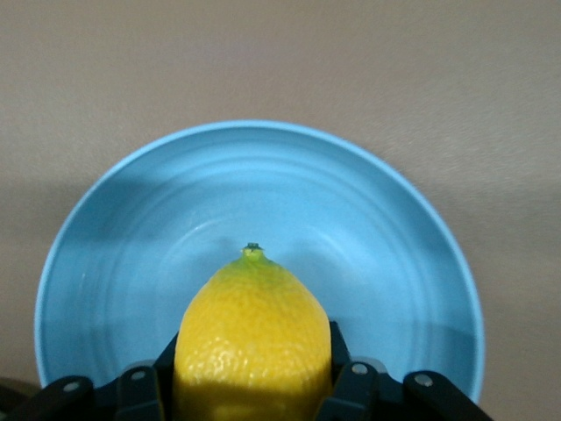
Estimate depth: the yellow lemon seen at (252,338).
The camera is 10.4 cm from the yellow lemon seen at (252,338).
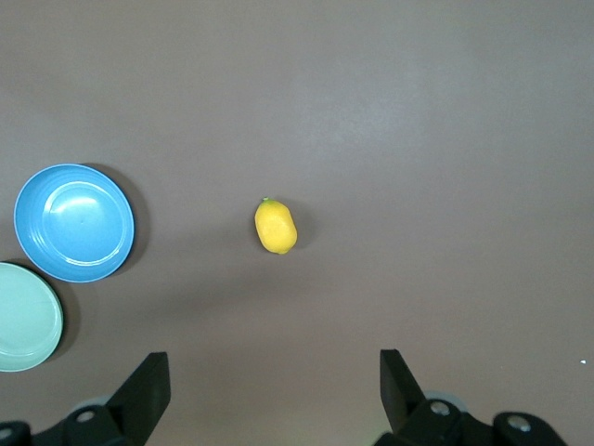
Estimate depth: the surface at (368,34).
The camera is 55.1 cm from the surface at (368,34).
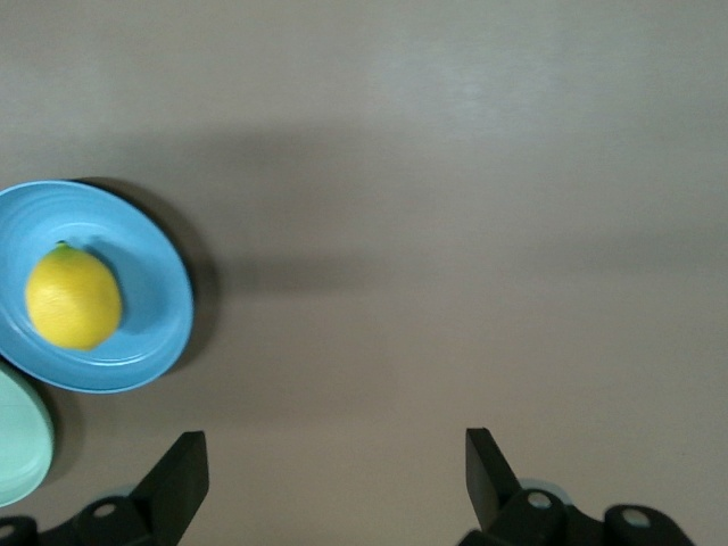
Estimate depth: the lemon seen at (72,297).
The camera is 33.9 cm from the lemon seen at (72,297).
